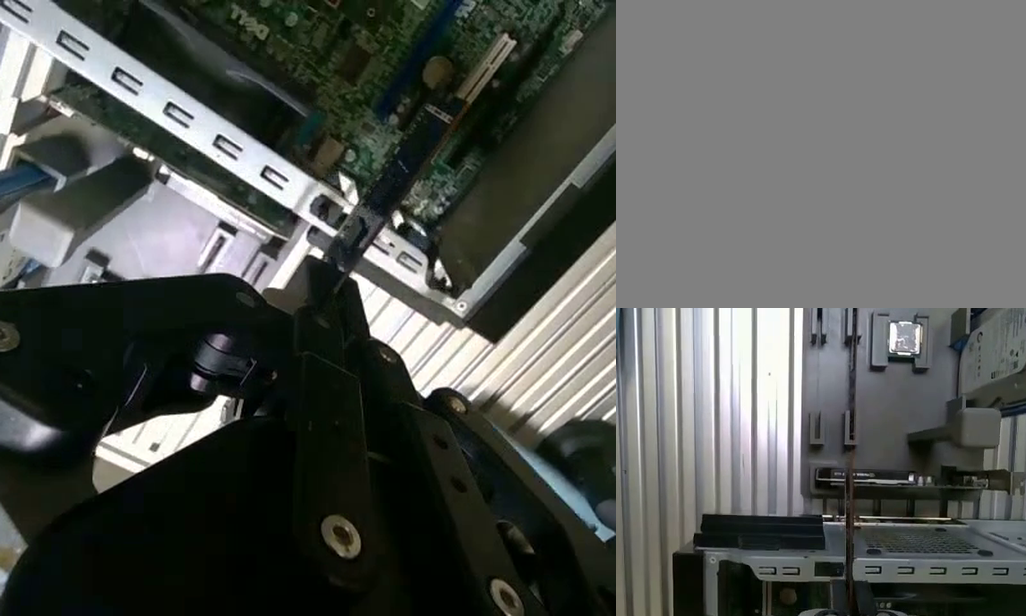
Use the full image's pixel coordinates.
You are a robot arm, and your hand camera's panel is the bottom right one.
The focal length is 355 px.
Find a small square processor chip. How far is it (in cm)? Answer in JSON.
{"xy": [905, 339], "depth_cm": 36.7}
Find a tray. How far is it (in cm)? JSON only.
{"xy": [894, 404], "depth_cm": 38.3}
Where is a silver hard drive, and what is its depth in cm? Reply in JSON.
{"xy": [1011, 346], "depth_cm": 29.2}
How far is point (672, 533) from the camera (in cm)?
38.8
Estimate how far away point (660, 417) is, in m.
0.38
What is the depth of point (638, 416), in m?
0.37
